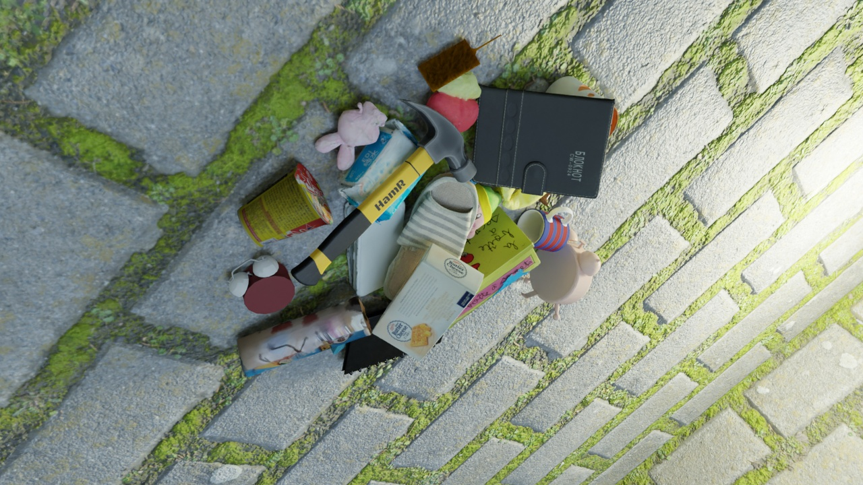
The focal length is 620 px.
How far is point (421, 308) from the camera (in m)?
1.022
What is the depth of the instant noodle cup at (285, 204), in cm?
91.2
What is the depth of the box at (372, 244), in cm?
106.7
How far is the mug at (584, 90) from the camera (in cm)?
102.7
